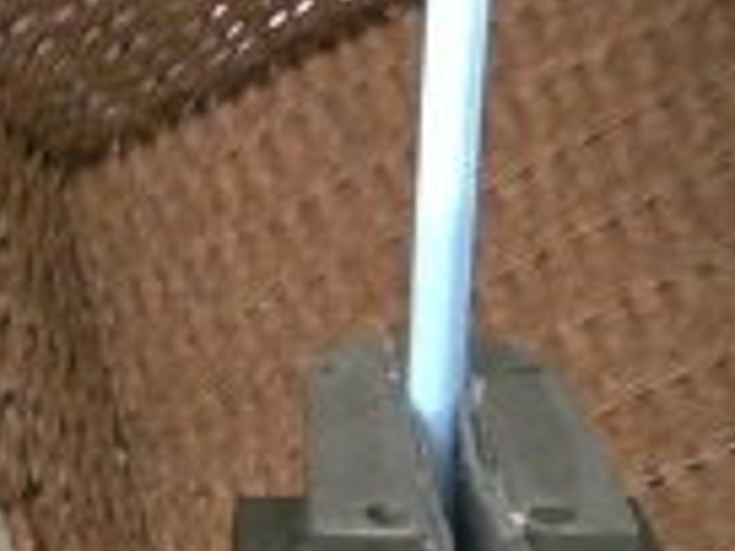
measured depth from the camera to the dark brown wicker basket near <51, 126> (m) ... 0.399
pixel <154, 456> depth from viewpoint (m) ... 0.369
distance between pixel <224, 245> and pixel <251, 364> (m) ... 0.043
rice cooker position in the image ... No rice cooker in this image
